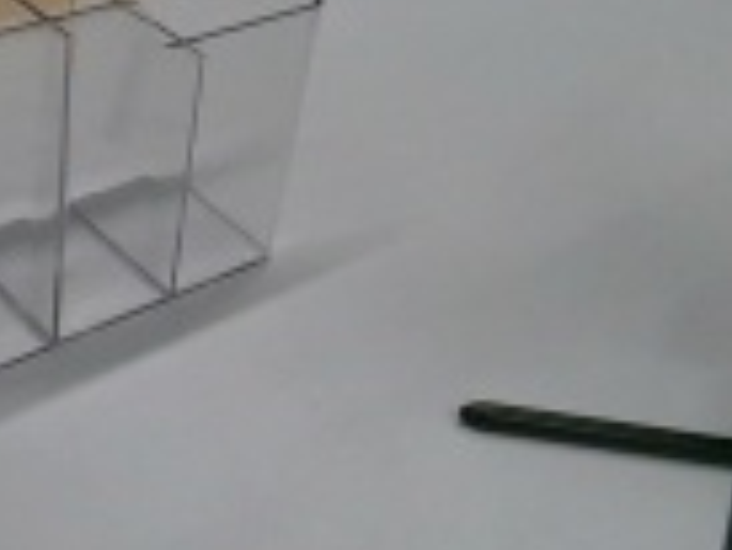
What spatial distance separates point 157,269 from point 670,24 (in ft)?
1.06

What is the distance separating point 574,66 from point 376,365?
0.740ft

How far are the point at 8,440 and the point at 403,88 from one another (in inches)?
9.79

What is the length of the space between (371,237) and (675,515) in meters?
0.13

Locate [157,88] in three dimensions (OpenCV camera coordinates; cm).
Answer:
(-5.2, -4.7, 29.0)

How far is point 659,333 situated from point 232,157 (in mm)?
142

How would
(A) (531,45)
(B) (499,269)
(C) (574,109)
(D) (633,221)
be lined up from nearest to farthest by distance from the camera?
(B) (499,269), (D) (633,221), (C) (574,109), (A) (531,45)

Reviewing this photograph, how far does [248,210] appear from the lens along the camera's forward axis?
347 mm

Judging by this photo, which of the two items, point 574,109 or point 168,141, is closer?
point 168,141

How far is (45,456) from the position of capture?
28.3 centimetres

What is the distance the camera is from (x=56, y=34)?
25.7 cm

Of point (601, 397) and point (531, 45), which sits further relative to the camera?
point (531, 45)

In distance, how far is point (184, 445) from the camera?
297 mm

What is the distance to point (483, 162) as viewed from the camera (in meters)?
0.44

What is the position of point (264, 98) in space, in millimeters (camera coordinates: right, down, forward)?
(-29, -48, 322)

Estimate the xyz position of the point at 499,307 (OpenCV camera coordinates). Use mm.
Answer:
(38, 10, 374)

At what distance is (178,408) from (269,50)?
97 mm

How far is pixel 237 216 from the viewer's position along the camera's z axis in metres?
0.34

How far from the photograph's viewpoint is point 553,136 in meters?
0.47

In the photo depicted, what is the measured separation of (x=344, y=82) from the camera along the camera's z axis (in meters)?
0.47

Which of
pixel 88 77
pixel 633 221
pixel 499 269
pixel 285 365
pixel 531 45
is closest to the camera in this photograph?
pixel 88 77

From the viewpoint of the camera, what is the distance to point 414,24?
52.7 cm

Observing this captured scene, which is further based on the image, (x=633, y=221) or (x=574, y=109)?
(x=574, y=109)
